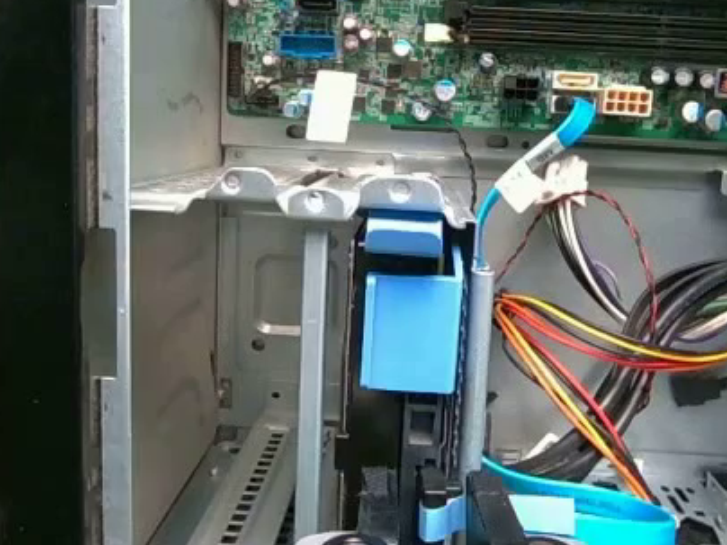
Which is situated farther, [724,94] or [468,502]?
[724,94]

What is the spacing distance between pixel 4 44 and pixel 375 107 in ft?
0.553

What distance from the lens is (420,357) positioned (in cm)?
15.8

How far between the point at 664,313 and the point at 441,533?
14.0 cm

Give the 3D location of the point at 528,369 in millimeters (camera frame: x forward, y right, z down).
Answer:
(254, 59, 34)

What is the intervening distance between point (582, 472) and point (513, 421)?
0.068 metres

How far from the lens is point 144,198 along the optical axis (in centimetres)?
15.5

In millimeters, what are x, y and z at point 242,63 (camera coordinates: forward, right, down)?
(282, -49, -84)

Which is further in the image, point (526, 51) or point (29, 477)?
point (526, 51)

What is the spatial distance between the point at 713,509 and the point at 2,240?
0.283 m

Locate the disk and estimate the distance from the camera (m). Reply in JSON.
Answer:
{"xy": [409, 317], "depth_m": 0.156}

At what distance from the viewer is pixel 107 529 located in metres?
0.161

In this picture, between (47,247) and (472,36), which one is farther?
(472,36)

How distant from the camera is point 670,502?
0.983 ft

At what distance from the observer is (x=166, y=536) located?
0.232 meters

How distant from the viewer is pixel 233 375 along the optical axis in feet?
1.069

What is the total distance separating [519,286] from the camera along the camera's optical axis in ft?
0.997

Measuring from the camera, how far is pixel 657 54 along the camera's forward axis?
267mm
